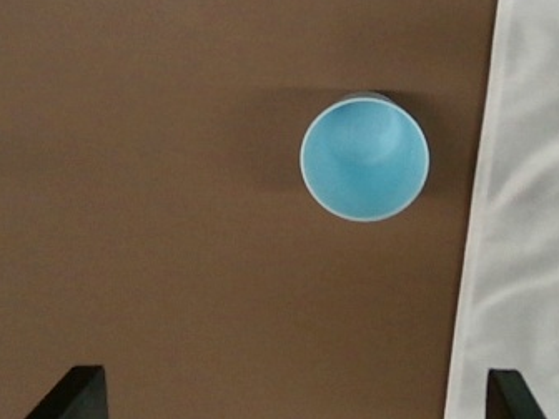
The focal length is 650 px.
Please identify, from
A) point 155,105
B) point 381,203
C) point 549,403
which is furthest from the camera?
point 549,403

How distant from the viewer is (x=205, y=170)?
18.96 inches

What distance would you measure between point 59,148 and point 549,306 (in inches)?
15.32

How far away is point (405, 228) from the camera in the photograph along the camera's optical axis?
1.571 feet

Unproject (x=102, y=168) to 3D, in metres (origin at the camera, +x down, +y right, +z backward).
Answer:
(-0.031, -0.131, -0.490)

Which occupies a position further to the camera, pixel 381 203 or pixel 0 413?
pixel 0 413

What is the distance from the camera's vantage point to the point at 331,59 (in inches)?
17.45

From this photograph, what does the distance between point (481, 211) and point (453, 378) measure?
142 mm

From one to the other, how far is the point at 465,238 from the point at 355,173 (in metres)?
0.100

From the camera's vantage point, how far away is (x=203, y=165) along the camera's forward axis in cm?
48.0

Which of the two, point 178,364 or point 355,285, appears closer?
point 355,285

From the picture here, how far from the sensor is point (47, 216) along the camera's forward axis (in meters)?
0.508

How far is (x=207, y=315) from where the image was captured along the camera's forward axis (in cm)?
52.2

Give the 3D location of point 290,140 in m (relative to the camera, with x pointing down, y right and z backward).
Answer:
(-0.050, 0.008, -0.467)

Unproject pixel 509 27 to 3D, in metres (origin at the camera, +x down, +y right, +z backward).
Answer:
(-0.124, 0.157, -0.421)

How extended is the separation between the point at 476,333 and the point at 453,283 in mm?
47

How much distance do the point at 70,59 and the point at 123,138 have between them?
2.64 inches

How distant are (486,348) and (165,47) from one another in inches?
13.14

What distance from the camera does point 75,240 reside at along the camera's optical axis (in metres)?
0.512

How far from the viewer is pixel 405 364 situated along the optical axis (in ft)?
1.696

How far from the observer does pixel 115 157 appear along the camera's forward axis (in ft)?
1.595

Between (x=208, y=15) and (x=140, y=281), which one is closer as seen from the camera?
(x=208, y=15)

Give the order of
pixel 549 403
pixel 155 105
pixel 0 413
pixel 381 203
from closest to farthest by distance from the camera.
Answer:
1. pixel 381 203
2. pixel 155 105
3. pixel 549 403
4. pixel 0 413
